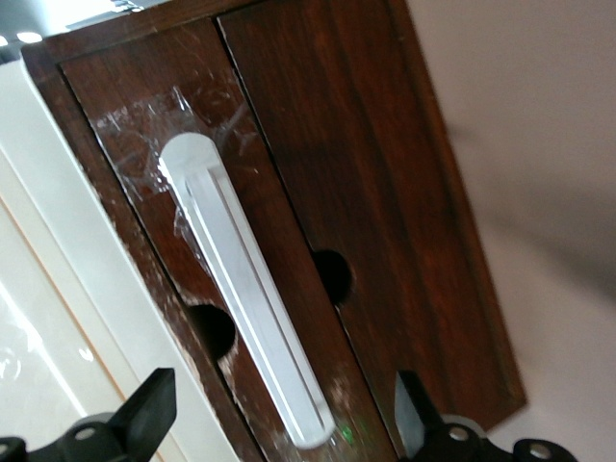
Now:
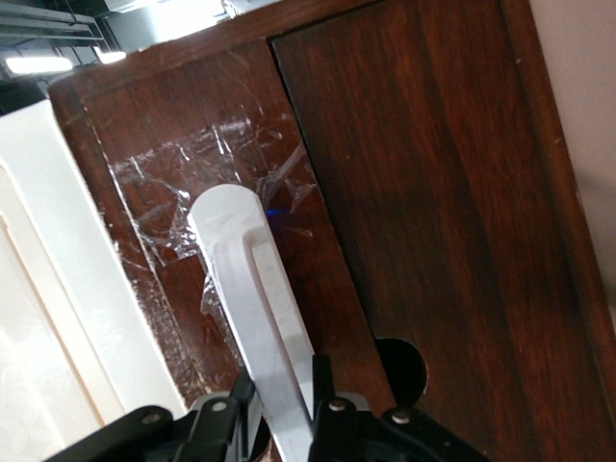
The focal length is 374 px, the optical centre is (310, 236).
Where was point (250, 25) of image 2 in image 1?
[198, 4]
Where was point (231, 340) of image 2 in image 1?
[200, 255]
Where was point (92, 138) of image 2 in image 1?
[68, 95]
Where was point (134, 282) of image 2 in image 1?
[113, 217]
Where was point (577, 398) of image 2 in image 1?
[458, 287]
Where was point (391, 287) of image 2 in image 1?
[322, 211]
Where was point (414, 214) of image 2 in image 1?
[335, 153]
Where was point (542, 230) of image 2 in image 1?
[426, 163]
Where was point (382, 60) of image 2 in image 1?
[304, 34]
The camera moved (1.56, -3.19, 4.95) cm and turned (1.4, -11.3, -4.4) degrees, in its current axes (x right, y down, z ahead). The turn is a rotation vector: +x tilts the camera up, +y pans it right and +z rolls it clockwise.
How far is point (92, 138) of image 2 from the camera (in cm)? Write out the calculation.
In image 1: (68, 95)
Lens distortion: small
With the camera's turn undone = (68, 95) rotated by (-1.4, 11.3, 4.4) degrees = (173, 104)
Disparity in x = 173 − 92 = 81 px
Pixels from centre = 173 − 310 = -137 px
Depth = (focal length × move right − pixels from centre × move ahead) / disparity = (374 × 1.56 − (-137) × 4.95) / 81 = (583.44 − (-678.15)) / 81 = 1261.59 / 81 = 15.6 cm
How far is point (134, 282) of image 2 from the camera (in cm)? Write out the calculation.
In image 1: (113, 217)
Lens distortion: small
With the camera's turn undone = (113, 217) rotated by (-1.4, 11.3, 4.4) degrees = (201, 216)
Disparity in x = 201 − 134 = 67 px
Pixels from centre = 201 − 310 = -109 px
Depth = (focal length × move right − pixels from centre × move ahead) / disparity = (374 × 1.56 − (-109) × 4.95) / 67 = (583.44 − (-539.55)) / 67 = 1122.99 / 67 = 16.8 cm
